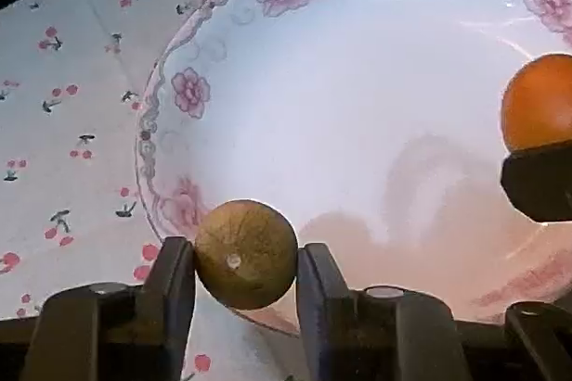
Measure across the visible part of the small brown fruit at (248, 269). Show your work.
Physical span: about 2.5 cm
Edges: (238, 200), (255, 310)
Span in the image = sqrt((255 - 238)^2 + (310 - 200)^2) = 111 px
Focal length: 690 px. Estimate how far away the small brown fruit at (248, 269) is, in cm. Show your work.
Depth = focal length * physical span / span in the image = 690 * 2.5 / 111 = 15.5 cm
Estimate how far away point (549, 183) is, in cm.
14.5
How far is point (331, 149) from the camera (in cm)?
25.5
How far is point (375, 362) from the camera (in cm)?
10.0
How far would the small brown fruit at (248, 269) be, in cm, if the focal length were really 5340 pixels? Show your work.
Depth = focal length * physical span / span in the image = 5340 * 2.5 / 111 = 120.3 cm
